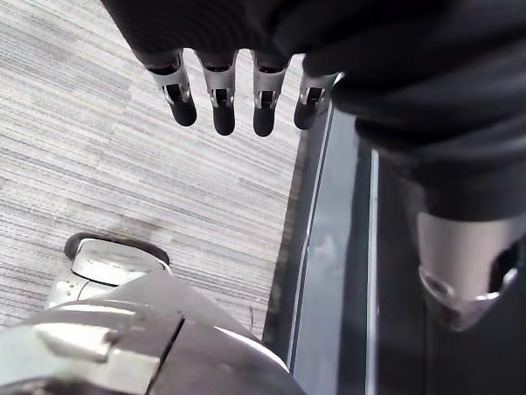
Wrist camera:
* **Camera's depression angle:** 61°
